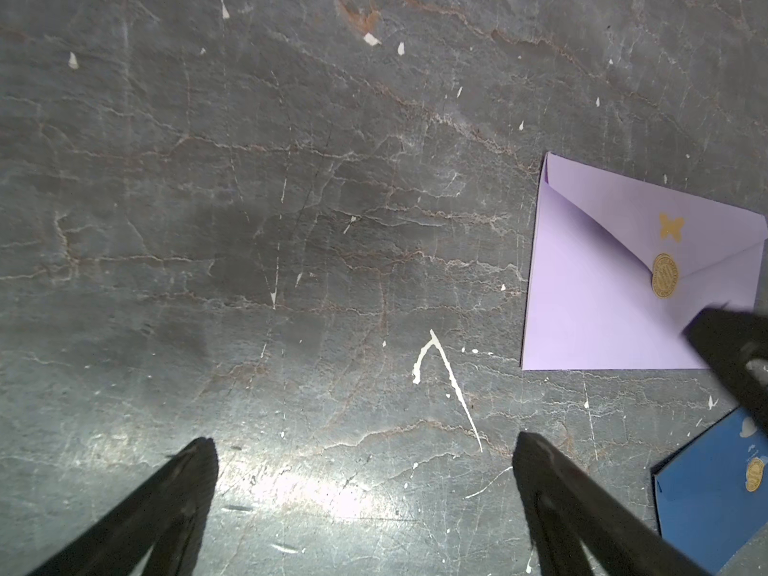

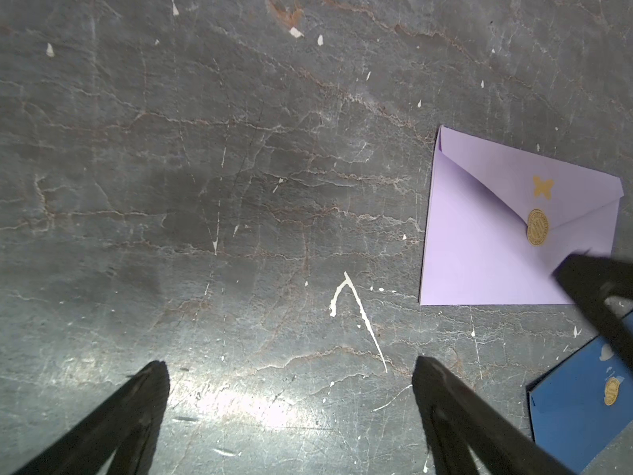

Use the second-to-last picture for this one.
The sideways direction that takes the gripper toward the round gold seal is right.
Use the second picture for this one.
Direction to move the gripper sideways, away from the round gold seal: left.
